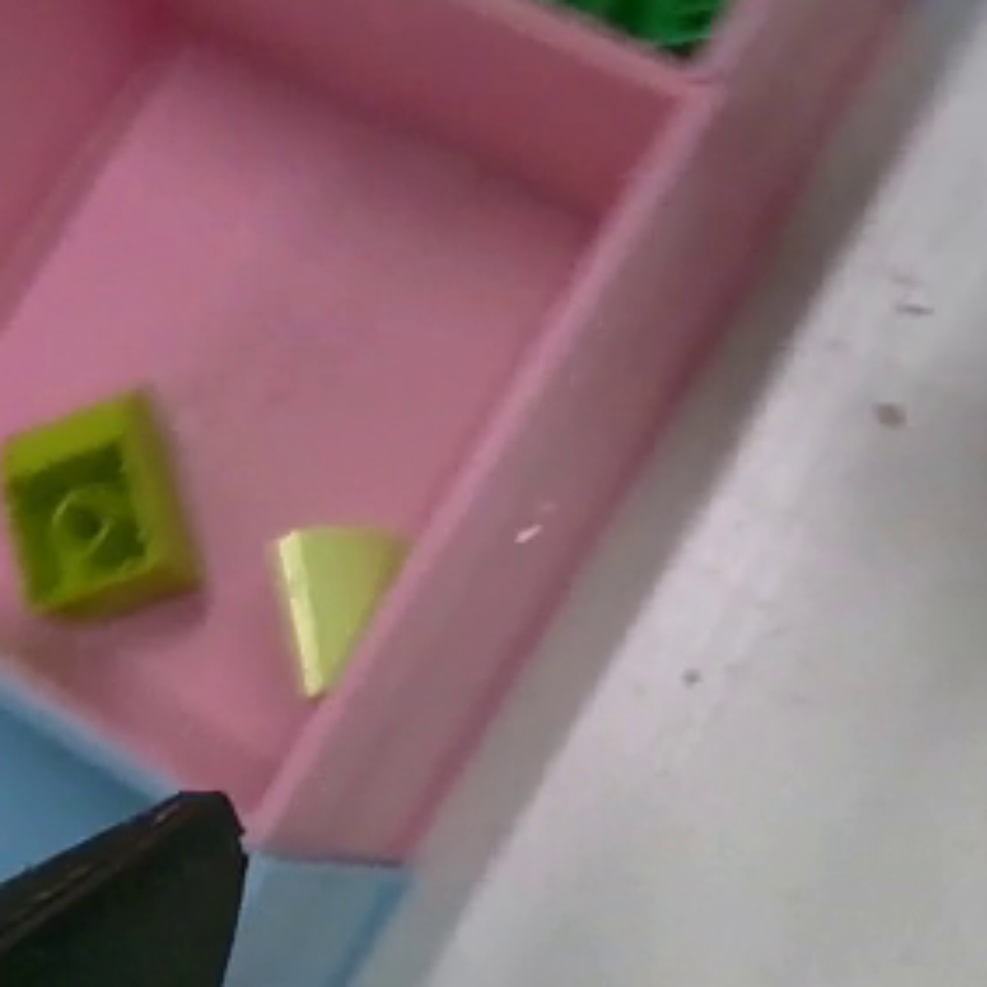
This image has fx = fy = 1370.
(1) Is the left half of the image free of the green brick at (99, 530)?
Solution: No.
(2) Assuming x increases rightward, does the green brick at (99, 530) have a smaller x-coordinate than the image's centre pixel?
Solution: Yes.
